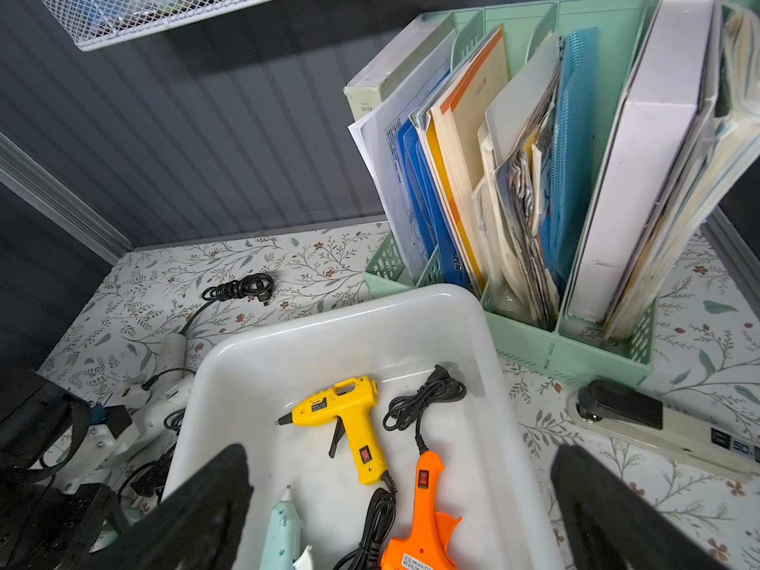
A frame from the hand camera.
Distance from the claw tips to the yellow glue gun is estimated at 0.32 m.
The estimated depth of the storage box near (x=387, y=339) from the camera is 0.37 m.
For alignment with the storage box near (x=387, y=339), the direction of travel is left.
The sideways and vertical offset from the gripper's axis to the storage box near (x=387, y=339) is 0.03 m left and 0.14 m down.
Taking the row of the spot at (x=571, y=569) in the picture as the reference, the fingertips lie above it.
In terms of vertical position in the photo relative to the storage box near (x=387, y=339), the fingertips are further down.
